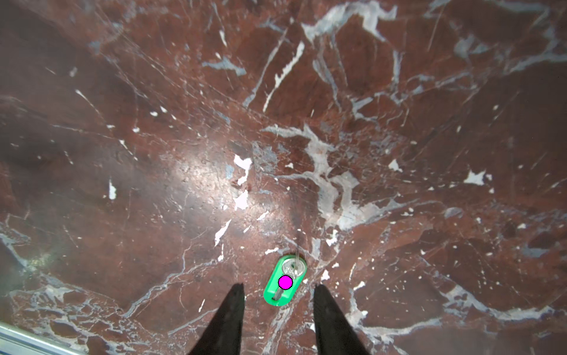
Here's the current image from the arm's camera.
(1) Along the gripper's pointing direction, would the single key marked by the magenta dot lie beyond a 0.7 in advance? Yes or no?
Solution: Yes
